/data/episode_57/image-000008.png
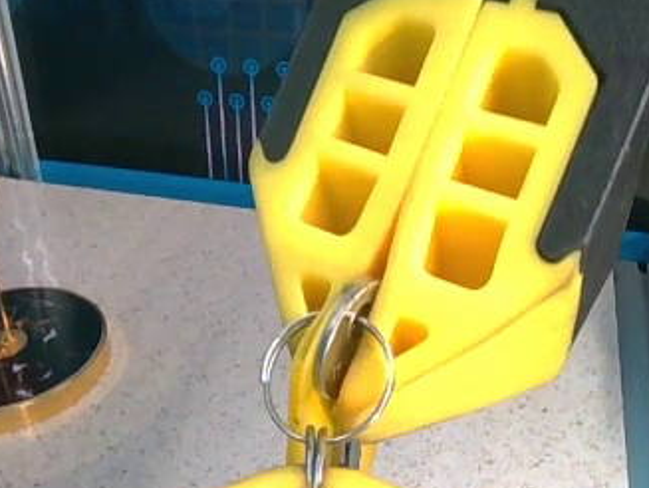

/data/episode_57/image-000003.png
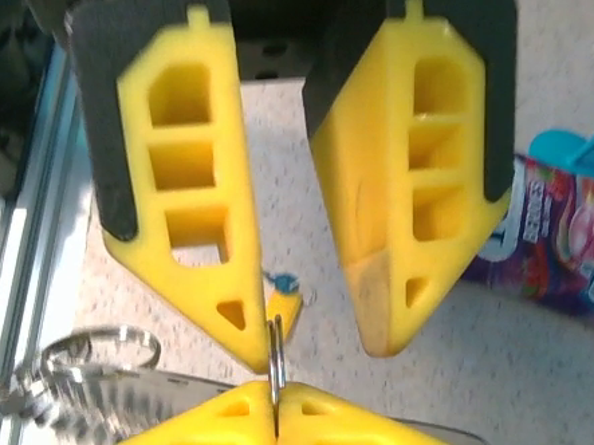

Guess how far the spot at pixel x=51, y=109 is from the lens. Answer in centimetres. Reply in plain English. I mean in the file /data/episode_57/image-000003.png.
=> The spot at pixel x=51, y=109 sits 42.4 cm from the camera.
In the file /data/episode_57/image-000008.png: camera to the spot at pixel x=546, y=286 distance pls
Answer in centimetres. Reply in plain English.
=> The range from the camera to the spot at pixel x=546, y=286 is 9.9 cm.
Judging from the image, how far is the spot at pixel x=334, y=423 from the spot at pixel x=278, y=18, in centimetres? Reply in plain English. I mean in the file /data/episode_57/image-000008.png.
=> A straight line from the spot at pixel x=334, y=423 to the spot at pixel x=278, y=18 would be 71.0 cm long.
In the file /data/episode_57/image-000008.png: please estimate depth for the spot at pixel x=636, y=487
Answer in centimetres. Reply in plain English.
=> Measured from the camera, the spot at pixel x=636, y=487 is 48.5 cm away.
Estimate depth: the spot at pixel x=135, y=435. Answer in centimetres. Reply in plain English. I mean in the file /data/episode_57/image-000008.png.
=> From the look of it, the spot at pixel x=135, y=435 is 52.2 cm from the camera.
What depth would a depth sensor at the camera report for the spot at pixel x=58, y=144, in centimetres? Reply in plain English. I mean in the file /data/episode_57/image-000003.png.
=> The spot at pixel x=58, y=144 sits 41.6 cm from the camera.
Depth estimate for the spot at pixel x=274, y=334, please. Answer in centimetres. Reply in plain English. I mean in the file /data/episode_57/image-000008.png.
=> The range from the camera to the spot at pixel x=274, y=334 is 61.9 cm.
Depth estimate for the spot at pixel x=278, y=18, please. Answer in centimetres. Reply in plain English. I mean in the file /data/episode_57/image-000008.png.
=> From where the picture was taken, the spot at pixel x=278, y=18 is about 76.9 cm away.
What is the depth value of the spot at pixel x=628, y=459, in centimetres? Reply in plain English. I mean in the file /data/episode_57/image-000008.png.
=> The spot at pixel x=628, y=459 sits 50.4 cm from the camera.
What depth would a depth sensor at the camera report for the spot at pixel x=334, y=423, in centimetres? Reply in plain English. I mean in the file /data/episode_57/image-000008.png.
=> The camera is separated from the spot at pixel x=334, y=423 by 10.6 cm.
